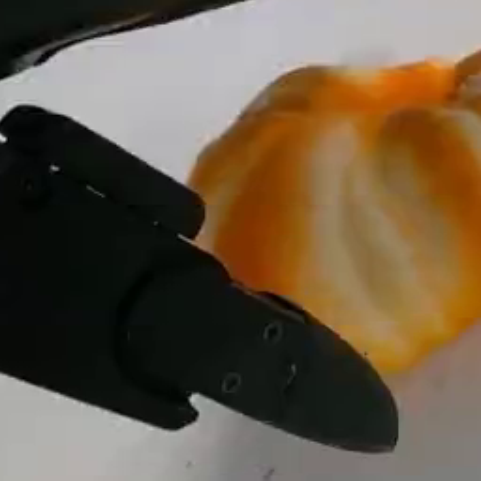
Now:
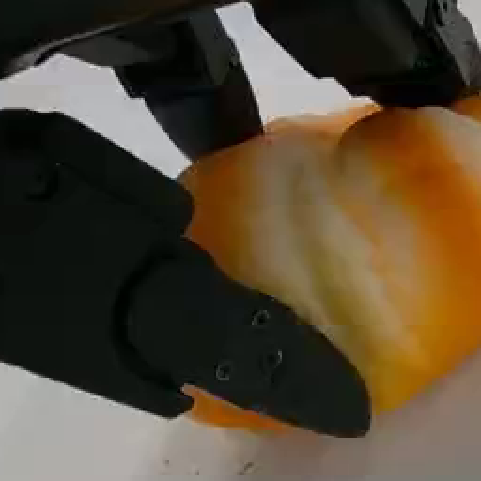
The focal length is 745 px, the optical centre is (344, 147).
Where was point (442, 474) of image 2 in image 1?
out of view
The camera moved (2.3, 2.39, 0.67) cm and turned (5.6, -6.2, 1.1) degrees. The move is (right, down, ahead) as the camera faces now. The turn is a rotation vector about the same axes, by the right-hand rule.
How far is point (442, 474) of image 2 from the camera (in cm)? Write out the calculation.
Same point in image 1: out of view, so can't triangulate
Estimated depth ≈ 13.6 cm
